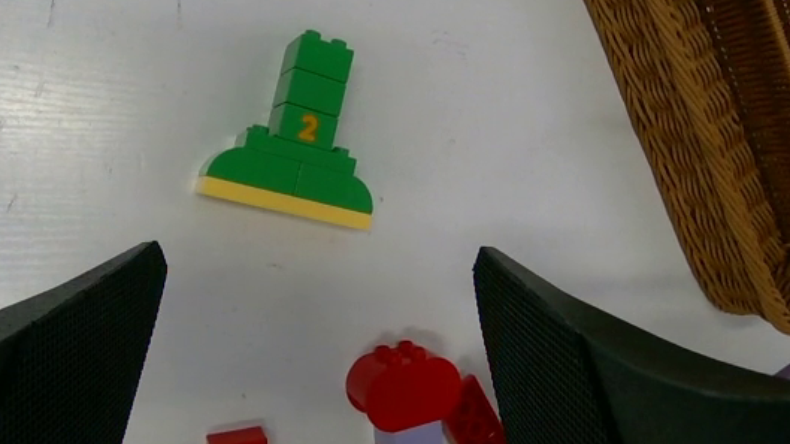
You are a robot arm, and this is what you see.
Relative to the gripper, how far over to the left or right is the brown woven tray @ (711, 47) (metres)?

0.296 meters right.

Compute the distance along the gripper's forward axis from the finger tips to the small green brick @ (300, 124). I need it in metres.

0.143 meters.

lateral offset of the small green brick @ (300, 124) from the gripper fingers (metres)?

0.017 meters left.

